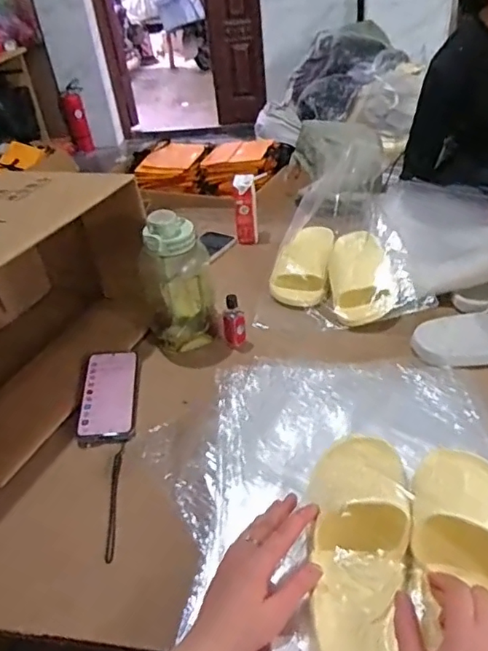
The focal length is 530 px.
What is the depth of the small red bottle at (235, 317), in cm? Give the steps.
Edges: (232, 294), (235, 348)
Physical size parallel to the image plane ≈ 8.6 cm
Size in the image = √((235 - 232)² + (348 - 294)²) = 54 px
Depth = focal length × physical size / size in the image = 530 × 8.6 / 54 = 84.4 cm
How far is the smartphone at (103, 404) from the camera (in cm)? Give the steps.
Edges: (110, 352), (104, 443)
Physical size parallel to the image plane ≈ 13.2 cm
Size in the image = √((110 - 104)² + (443 - 352)²) = 91 px
Depth = focal length × physical size / size in the image = 530 × 13.2 / 91 = 76.9 cm
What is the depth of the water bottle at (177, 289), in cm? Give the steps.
Edges: (168, 209), (186, 352)
Physical size parallel to the image plane ≈ 22.3 cm
Size in the image = √((186 - 168)² + (352 - 209)²) = 144 px
Depth = focal length × physical size / size in the image = 530 × 22.3 / 144 = 82.1 cm
